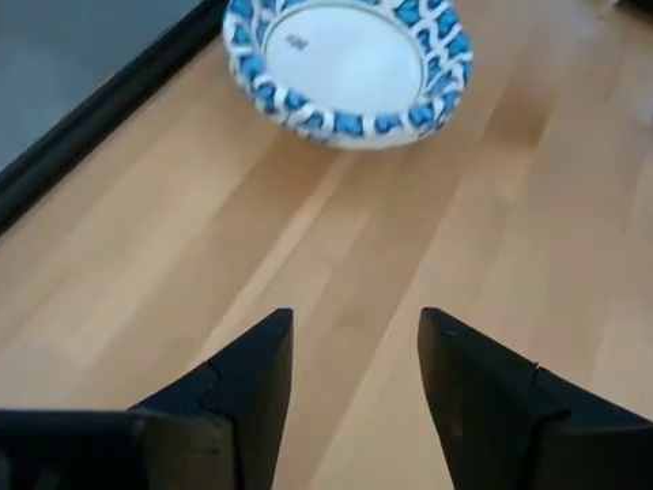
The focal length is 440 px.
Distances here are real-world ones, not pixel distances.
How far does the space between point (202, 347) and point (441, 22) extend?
305mm

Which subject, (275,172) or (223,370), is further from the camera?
(275,172)

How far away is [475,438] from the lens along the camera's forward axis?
7.3 centimetres

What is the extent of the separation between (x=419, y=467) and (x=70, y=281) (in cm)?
23.9

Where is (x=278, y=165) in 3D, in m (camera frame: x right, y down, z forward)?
(-0.037, -0.060, 0.333)

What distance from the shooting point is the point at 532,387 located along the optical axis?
6.6 cm

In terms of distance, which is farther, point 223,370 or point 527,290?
point 527,290

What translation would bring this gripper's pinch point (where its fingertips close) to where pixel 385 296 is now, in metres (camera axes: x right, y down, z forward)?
(0.033, 0.015, 0.194)

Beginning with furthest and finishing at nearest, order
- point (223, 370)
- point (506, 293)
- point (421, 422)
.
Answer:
point (506, 293) > point (421, 422) > point (223, 370)

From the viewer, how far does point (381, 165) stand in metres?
0.35

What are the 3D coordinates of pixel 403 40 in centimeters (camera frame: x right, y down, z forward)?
(6.4, -17.0, 36.8)

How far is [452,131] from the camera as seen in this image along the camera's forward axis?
1.259ft

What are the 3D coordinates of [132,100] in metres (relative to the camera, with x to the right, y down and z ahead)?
(-0.142, -0.106, 0.319)

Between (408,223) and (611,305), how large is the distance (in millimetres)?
167

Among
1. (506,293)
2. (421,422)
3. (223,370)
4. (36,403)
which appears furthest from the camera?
(506,293)

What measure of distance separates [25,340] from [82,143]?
0.444 ft

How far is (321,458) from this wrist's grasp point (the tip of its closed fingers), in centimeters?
17.4

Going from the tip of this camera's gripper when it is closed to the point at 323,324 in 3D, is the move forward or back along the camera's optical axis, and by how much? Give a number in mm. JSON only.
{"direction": "forward", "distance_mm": 176}

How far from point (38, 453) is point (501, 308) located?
12.64 inches

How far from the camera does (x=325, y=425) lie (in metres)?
0.26

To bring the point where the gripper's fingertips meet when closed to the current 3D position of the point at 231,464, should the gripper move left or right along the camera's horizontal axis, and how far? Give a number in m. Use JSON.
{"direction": "left", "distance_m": 0.019}

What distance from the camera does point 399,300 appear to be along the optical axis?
30.5cm

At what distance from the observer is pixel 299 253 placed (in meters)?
0.30

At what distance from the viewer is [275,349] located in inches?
3.19

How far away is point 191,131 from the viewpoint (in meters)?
0.33

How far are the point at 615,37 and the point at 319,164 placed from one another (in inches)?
15.66
